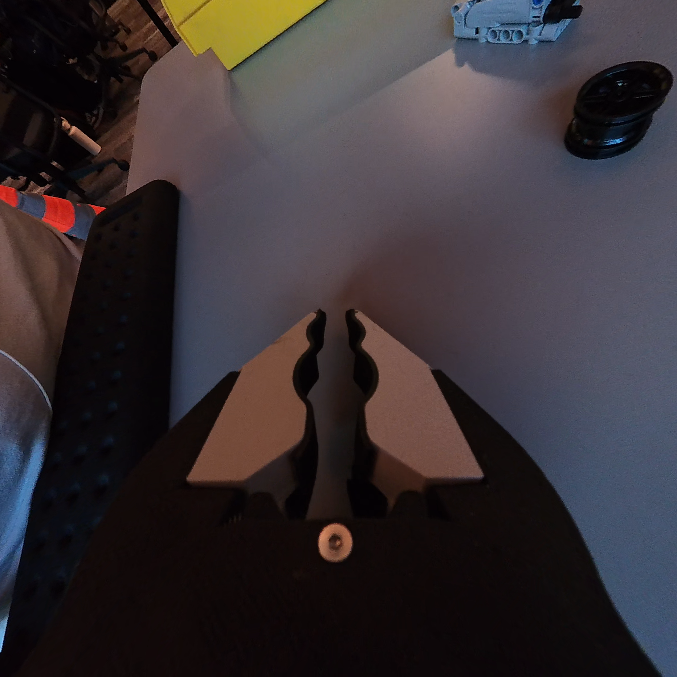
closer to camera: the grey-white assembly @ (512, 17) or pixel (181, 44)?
grey-white assembly @ (512, 17)
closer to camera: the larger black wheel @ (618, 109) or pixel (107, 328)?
larger black wheel @ (618, 109)
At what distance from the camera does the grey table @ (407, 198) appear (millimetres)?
174
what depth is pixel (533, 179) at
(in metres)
0.146
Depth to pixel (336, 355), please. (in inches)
6.3
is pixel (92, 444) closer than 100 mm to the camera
no
